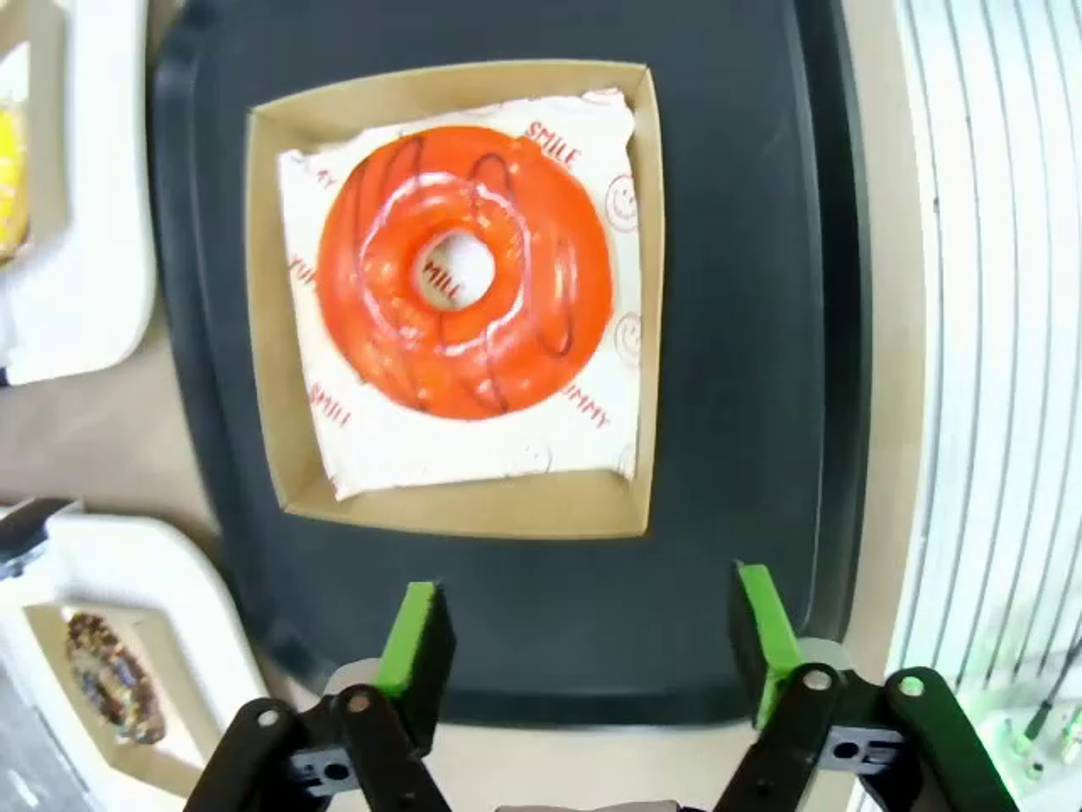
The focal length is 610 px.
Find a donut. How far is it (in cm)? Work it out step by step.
Position in the image: (486, 359)
Opposite edges: (464, 127), (464, 418)
Size in the image = 418 − 127 = 291 px
Physical size ≈ 8.8 cm
Distance = focal length × physical size ÷ size in the image = 610 × 8.8 ÷ 291 = 18.4 cm
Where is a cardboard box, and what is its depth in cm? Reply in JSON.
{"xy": [584, 503], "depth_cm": 21.2}
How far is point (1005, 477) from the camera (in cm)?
32.5
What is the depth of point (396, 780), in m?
0.08
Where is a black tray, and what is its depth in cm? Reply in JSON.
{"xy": [580, 633], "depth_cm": 24.2}
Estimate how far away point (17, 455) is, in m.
0.28
